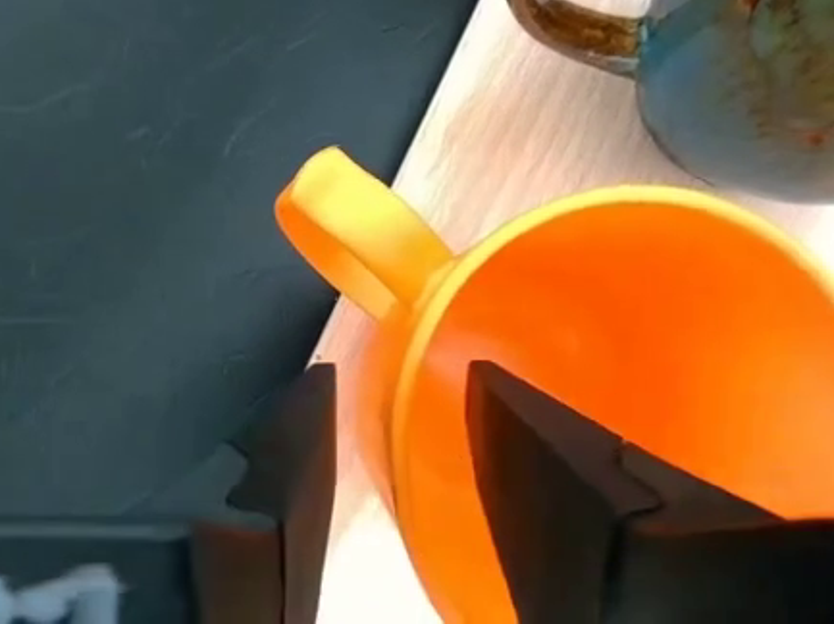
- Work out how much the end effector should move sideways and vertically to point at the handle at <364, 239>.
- Adjust 0.2 inches to the left and 0.8 inches up.
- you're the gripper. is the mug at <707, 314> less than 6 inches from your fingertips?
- Yes.
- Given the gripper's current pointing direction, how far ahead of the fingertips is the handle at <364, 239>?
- 0.9 inches or so.
